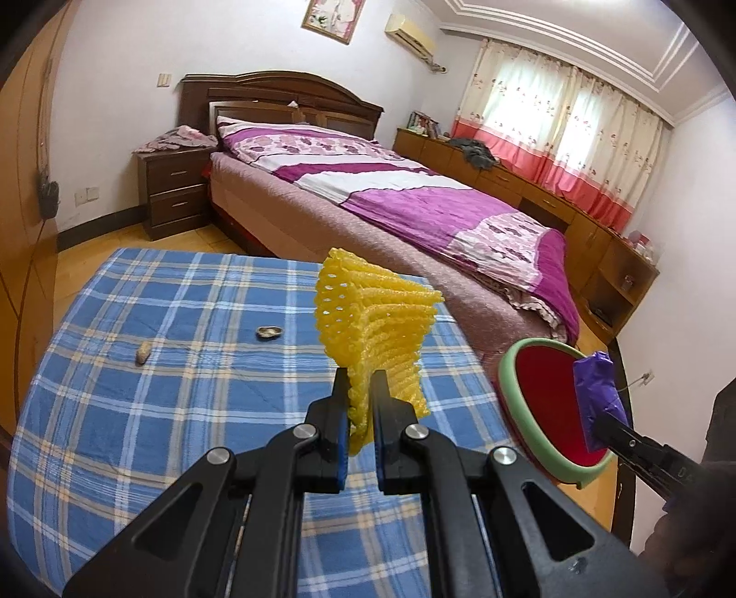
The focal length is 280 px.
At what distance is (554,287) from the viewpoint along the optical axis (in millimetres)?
697

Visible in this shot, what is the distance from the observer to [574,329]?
0.64 metres

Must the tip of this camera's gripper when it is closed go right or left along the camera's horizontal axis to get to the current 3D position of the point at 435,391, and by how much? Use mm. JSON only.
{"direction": "right", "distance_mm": 81}

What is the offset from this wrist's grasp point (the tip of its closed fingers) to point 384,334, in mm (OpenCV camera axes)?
(9, -21, -8)

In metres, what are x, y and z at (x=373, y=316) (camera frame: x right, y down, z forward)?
(0.004, 0.005, 0.116)

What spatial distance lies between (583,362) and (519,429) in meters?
0.14

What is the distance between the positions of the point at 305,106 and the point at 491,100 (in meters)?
2.24

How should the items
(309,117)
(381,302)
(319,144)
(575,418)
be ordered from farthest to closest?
(309,117)
(319,144)
(575,418)
(381,302)

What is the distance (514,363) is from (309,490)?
345mm

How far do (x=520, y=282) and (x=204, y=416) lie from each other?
79.0 centimetres

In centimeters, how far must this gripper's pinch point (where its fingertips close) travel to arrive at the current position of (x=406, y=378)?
2.5

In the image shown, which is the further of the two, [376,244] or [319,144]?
[319,144]

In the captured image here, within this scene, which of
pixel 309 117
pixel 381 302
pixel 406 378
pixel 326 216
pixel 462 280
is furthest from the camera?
pixel 309 117

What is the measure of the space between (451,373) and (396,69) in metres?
3.38

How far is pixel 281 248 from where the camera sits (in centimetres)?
115.3

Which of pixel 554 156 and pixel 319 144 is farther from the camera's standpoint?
pixel 554 156

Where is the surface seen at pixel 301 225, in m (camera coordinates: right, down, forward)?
(-0.240, -0.298, 1.025)

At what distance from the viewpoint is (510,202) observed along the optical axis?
2.58 meters

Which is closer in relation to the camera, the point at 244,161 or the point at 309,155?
the point at 244,161

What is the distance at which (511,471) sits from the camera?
2.26 inches

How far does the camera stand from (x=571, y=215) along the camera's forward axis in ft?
7.26

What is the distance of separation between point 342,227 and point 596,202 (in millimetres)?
3045

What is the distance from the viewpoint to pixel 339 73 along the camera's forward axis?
76.05 inches

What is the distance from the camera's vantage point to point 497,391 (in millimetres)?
327

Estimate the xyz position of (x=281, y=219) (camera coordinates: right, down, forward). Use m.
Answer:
(-0.341, -0.349, 1.089)

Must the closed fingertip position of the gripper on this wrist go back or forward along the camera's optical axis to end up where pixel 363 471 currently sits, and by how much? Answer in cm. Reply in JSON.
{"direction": "forward", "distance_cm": 8.2}

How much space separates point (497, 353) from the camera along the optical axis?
2.359 ft
